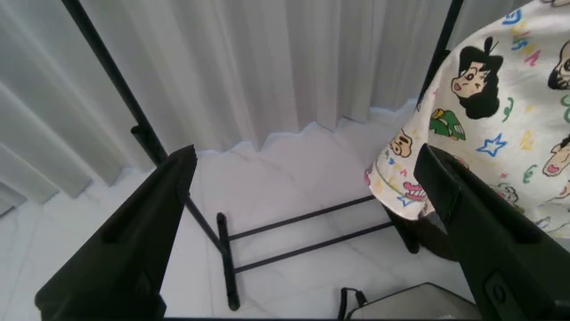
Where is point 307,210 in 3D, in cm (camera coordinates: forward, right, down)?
(126.9, 12.0, 21.0)

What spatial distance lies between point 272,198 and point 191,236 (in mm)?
387

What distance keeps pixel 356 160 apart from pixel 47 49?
4.256 ft

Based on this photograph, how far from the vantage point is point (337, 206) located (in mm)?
1266

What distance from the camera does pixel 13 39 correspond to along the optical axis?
3.056 ft

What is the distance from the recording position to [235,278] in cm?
111.2

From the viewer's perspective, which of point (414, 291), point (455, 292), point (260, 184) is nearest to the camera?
point (414, 291)

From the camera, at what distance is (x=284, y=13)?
1074mm

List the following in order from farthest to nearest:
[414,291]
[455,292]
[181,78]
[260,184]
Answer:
[260,184] → [181,78] → [455,292] → [414,291]

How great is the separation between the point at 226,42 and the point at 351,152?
2.546ft

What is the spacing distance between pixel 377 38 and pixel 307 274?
39.80 inches

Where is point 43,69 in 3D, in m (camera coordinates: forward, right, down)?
(1.025, -0.842, -0.334)

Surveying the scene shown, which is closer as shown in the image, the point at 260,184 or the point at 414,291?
the point at 414,291

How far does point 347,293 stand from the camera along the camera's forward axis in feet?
3.429

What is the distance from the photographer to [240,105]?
1346 mm

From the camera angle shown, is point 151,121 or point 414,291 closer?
point 414,291

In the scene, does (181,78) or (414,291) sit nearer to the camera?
(414,291)

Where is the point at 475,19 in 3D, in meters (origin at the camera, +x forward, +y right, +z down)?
(1.321, 0.904, -0.666)

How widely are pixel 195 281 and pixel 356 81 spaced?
1126mm

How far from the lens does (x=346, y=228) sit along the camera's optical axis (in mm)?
1201

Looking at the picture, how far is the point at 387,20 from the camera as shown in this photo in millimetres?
1224

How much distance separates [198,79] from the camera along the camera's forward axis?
47.46 inches

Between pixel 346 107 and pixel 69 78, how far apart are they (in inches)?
47.10
